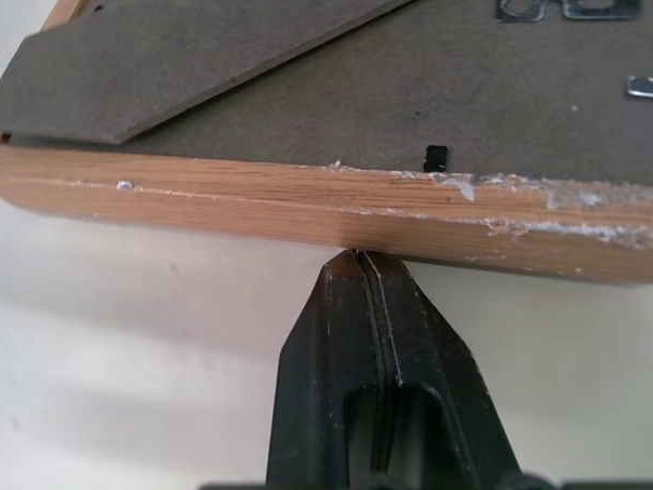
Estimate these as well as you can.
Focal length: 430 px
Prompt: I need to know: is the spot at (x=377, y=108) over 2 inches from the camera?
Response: Yes.

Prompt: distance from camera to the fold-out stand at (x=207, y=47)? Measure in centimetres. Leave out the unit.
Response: 10

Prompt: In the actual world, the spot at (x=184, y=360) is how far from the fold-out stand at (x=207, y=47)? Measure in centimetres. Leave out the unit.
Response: 8

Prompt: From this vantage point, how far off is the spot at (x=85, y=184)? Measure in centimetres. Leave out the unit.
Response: 10

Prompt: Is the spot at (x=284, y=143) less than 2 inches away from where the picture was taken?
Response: No.

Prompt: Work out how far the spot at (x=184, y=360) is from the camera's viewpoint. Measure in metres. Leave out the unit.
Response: 0.11

